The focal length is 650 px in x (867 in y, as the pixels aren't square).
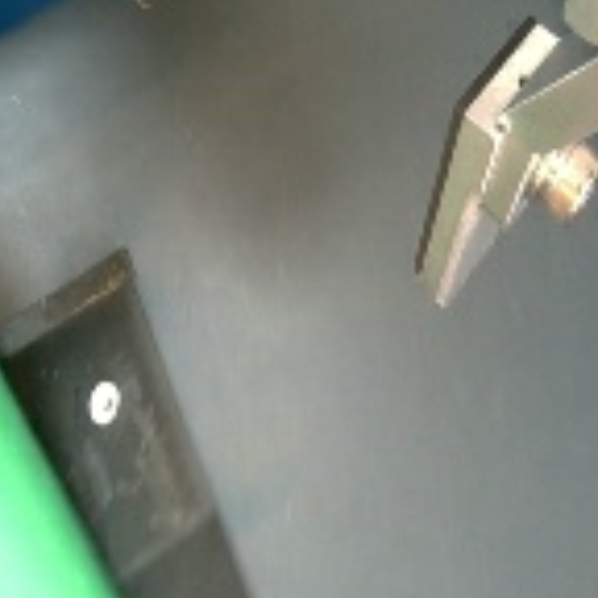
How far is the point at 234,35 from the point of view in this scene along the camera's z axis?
0.243 metres

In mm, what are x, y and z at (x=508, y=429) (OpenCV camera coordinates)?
(86, 40, 277)

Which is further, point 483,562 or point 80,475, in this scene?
point 483,562

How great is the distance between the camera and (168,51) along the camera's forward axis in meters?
0.236

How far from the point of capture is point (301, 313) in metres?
0.252

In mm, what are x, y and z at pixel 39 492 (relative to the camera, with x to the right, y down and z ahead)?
(-68, 38, 169)

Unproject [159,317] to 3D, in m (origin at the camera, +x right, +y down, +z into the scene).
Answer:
(-0.051, 0.005, 0.238)

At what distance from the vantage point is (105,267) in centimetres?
16.4

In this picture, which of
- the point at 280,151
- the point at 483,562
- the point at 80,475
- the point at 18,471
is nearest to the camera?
the point at 18,471

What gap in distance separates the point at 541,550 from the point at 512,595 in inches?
0.74

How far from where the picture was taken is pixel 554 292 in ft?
0.927

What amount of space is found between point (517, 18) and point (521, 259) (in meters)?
0.078

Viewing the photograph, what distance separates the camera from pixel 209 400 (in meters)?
0.243

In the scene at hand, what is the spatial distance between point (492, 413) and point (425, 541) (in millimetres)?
48

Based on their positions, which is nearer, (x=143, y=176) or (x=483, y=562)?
(x=143, y=176)

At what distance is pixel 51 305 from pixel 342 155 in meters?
0.128

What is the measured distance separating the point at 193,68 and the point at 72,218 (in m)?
0.061

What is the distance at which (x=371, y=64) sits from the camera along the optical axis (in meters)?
0.259

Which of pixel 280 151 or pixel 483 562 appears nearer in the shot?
pixel 280 151

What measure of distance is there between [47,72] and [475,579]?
0.223 meters

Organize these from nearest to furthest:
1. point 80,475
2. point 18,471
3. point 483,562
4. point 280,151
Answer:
point 18,471 → point 80,475 → point 280,151 → point 483,562

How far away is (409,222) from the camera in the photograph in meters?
0.264

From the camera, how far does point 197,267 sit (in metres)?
0.241
